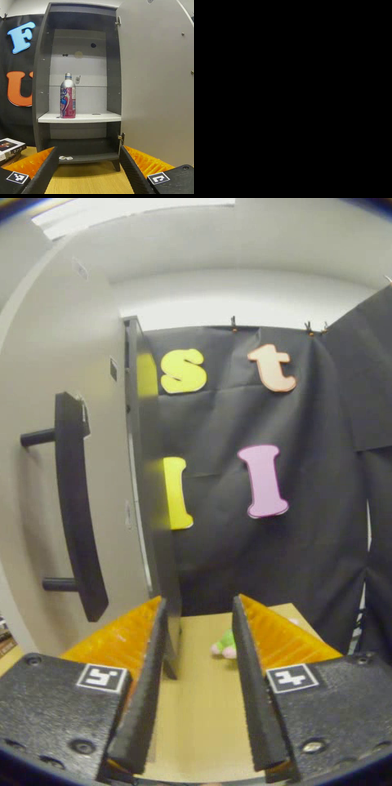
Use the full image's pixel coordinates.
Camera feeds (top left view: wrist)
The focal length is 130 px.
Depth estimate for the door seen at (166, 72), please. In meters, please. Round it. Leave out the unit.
0.25
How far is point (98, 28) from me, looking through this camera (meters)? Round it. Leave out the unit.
0.67
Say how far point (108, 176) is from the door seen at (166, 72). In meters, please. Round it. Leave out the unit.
0.56
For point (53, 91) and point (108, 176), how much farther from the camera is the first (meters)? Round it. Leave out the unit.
0.18
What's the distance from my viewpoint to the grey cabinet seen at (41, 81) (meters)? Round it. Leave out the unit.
0.48
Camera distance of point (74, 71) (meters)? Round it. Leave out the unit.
0.70
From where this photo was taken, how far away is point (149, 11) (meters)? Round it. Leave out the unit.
0.26
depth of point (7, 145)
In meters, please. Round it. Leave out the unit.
0.50
